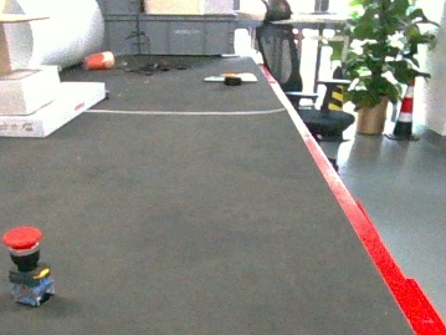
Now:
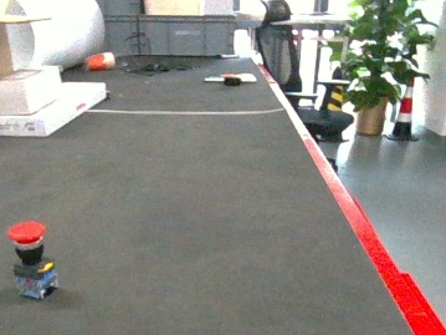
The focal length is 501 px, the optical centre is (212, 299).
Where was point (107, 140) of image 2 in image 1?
[106, 140]
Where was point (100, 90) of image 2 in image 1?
[99, 90]
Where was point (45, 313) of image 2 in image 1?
[41, 320]
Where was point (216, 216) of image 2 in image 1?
[217, 219]
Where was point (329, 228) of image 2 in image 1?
[332, 231]
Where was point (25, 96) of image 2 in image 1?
[23, 96]
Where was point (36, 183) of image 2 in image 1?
[34, 185]
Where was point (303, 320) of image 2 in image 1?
[306, 328]
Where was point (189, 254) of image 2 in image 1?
[189, 259]
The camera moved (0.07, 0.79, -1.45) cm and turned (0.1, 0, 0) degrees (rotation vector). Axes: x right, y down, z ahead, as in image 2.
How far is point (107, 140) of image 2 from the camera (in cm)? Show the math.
Same point in image 1: (106, 140)
Lens distortion: small
With the camera's turn undone = (106, 140) rotated by (-0.1, 0, 0) degrees = (106, 141)
Disparity in x = 106 - 107 = -1 px, too small to triangulate
Estimated depth ≈ 119.1 cm
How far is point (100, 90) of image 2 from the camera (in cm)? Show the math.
Same point in image 1: (99, 90)
Lens distortion: small
With the camera's turn undone = (99, 90) rotated by (-0.1, 0, 0) degrees = (99, 91)
Disparity in x = 99 - 100 = -1 px, too small to triangulate
Estimated depth ≈ 157.5 cm
